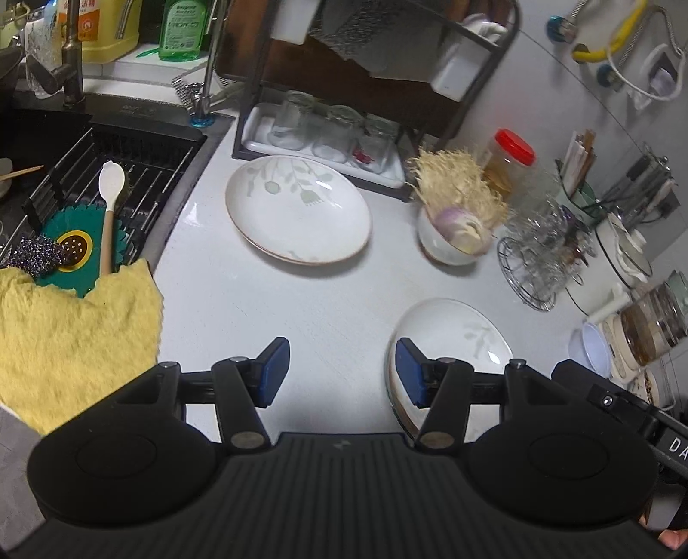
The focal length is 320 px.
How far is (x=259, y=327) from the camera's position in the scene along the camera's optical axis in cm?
31.1

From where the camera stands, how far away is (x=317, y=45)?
38.2cm

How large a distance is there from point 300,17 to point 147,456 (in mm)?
407

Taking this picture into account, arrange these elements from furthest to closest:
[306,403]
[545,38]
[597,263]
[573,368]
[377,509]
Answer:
[597,263], [545,38], [306,403], [573,368], [377,509]

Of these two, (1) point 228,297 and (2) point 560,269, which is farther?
(2) point 560,269

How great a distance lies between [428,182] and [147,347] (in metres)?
0.389

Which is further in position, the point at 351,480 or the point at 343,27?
the point at 343,27

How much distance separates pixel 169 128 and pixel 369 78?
323 millimetres

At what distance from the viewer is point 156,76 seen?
1.531 feet

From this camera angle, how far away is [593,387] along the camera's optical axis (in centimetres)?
13.4

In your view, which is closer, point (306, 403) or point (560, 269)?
point (306, 403)

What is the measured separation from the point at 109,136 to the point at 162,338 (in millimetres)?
394

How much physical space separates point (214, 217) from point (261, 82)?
0.237m

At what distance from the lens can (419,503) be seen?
4.3 cm

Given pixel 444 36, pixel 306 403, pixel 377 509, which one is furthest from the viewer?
pixel 444 36

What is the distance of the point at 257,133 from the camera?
0.482 m

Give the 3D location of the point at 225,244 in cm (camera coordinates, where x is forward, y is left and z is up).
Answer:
(35.1, 13.3, 2.9)

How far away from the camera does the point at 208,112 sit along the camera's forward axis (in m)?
0.473

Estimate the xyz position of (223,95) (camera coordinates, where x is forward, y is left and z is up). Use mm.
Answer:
(477, 208, 303)

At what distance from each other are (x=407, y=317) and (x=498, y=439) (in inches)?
11.28

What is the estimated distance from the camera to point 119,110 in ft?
1.356

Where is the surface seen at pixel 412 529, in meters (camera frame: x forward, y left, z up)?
(0.037, -0.011, -0.041)

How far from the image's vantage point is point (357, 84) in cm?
43.0
